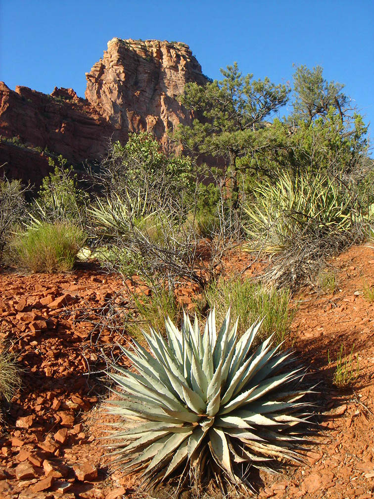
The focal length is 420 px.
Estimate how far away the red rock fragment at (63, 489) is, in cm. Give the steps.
Edges: (53, 486), (73, 486)
Actual size ≈ 12.5 cm
Size in the image = 73 − 53 = 20 px
Depth = focal length × actual size ÷ size in the image = 420 × 12.5 ÷ 20 = 262.5 cm
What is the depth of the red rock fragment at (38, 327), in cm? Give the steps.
Edges: (28, 326), (47, 326)
Actual size ≈ 19.9 cm
Size in the image = 47 − 28 = 19 px
Depth = focal length × actual size ÷ size in the image = 420 × 19.9 ÷ 19 = 439.9 cm
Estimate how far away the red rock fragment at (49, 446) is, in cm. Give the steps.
Edges: (40, 441), (53, 453)
Actual size ≈ 13.3 cm
Size in the image = √((53 − 40)² + (453 − 441)²) = 18 px
Depth = focal length × actual size ÷ size in the image = 420 × 13.3 ÷ 18 = 310.3 cm
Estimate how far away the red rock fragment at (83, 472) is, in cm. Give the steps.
Edges: (74, 472), (97, 472)
Actual size ≈ 16.1 cm
Size in the image = 97 − 74 = 23 px
Depth = focal length × actual size ÷ size in the image = 420 × 16.1 ÷ 23 = 294.0 cm
